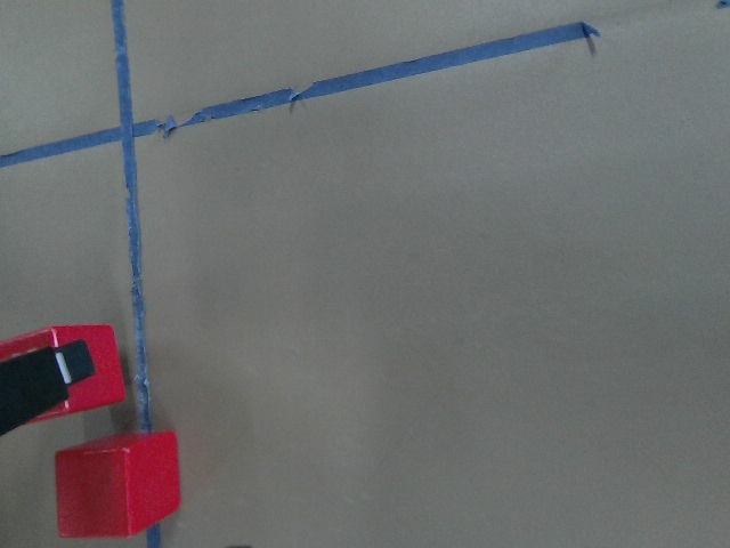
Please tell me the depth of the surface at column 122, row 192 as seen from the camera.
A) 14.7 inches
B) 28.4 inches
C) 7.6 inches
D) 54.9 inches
A
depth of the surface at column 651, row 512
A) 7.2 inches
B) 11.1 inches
B
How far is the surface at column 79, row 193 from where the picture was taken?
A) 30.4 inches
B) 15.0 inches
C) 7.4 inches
B
